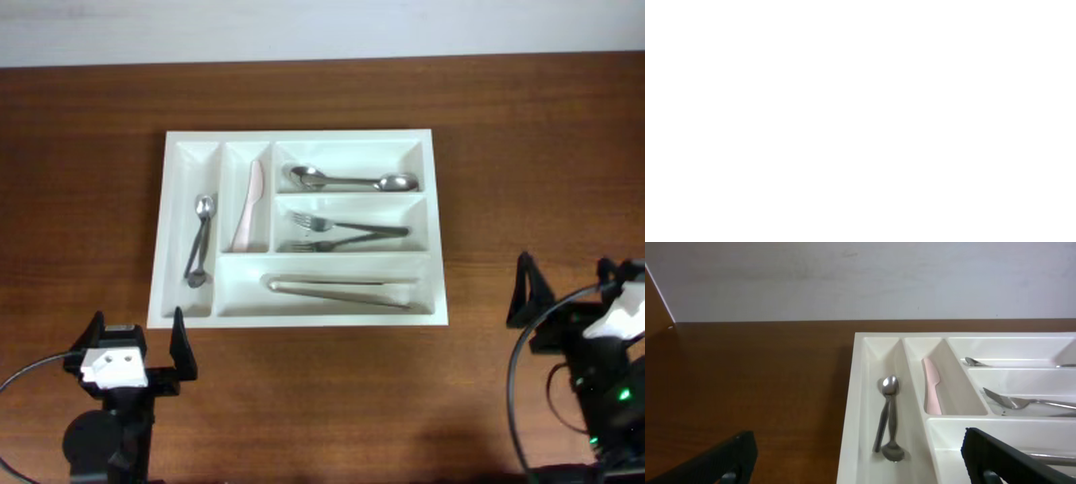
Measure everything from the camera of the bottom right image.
Along the tool axis, the pink knife at (934, 386) sits beyond the tool tip by 23.8 cm.
The gripper's remaining advance to be level with the small spoons at (892, 419) is 17.5 cm.
From the hand's current position, the small spoons at (892, 419) is to the right.
